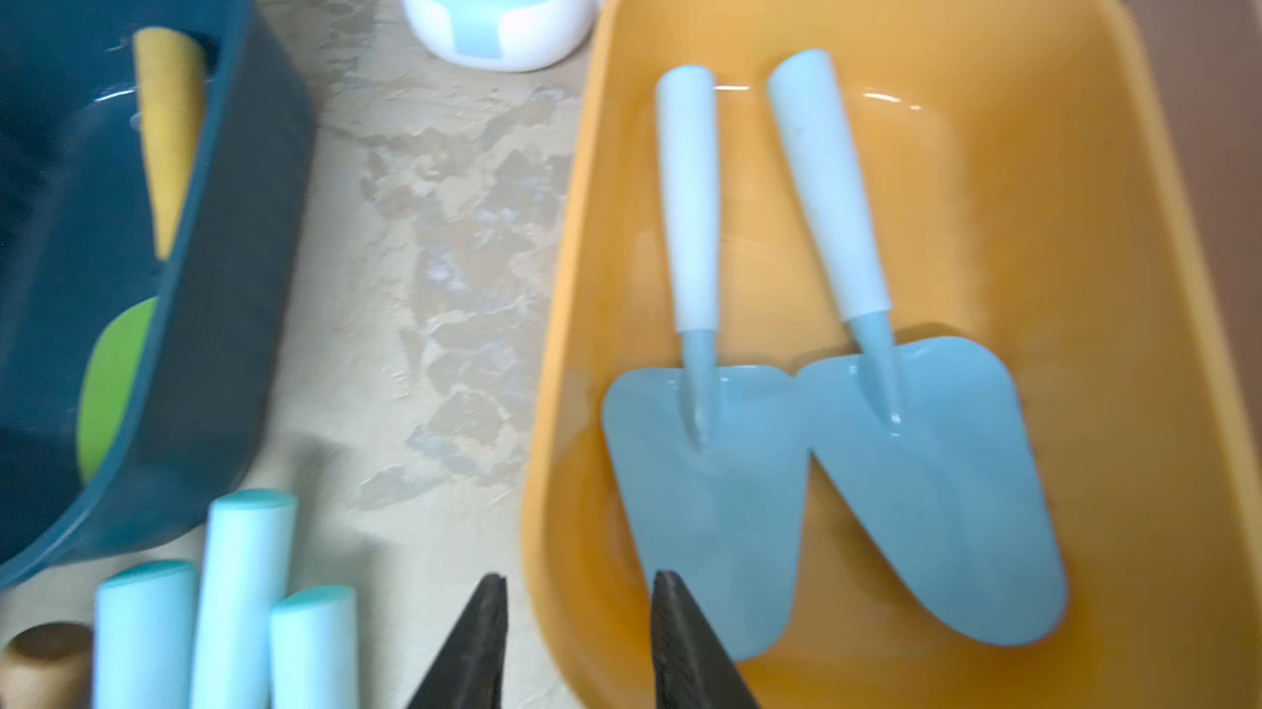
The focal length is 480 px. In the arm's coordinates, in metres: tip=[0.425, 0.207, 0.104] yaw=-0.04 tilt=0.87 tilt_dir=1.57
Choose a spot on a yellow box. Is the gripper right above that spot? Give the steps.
Yellow box: pixel (1118, 362)
Where the gripper would land: (585, 603)
Error right in the picture ≈ 0.151 m
Error up in the picture ≈ 0.058 m
Picture right, in the arm's axes = (cos(yaw), sin(yaw)) = (cos(-0.04), sin(-0.04)) = (0.999, -0.040)
Picture up, in the arm's axes = (-sin(yaw), cos(yaw)) = (0.040, 0.999)
Move = error right × picture right + error up × picture up = 0.151 × (0.999, -0.040) + 0.058 × (0.040, 0.999) = (0.153, 0.052) m
New position = tip + move = (0.425, 0.207) + (0.153, 0.052) = (0.578, 0.259) m
Length of the move = √(0.153² + 0.052²) = 0.162 m
Lined up (within 0.02 m)? 0.162 ≥ 0.02, so no
